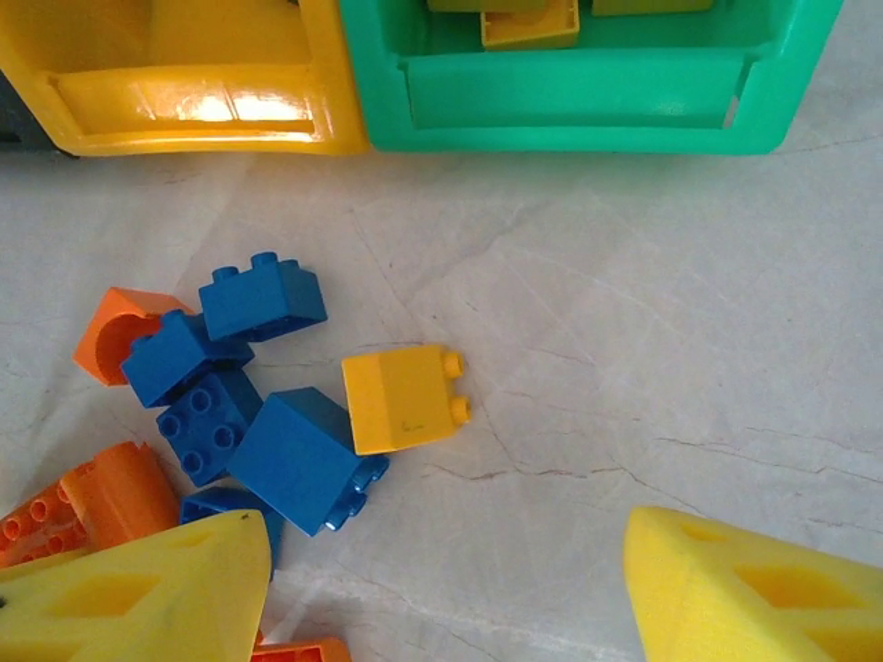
<question>If the arm jogs its gripper a bit to the right in the camera image, does that move it toward or away from the blue brick at column 295, row 458?</question>
<answer>away from</answer>
<question>Sorting detections by x descending, would the yellow bin at column 120, row 76 come after or before an object sitting exactly at the image centre?</question>
<answer>after</answer>
<question>Turning the image 90 degrees counterclockwise, in which half would the blue brick at column 295, row 458 land, top or bottom?</question>
<answer>bottom</answer>
<question>Suppose the image is rotated so its left edge becomes the top edge. Would the yellow brick at column 553, row 26 be above or below the hollow yellow lego at column 403, row 403?</question>
<answer>below</answer>
<question>In a horizontally flipped copy of this photo, is the hollow yellow lego at column 403, row 403 to the left or right of the yellow brick at column 553, row 26?</question>
<answer>right</answer>
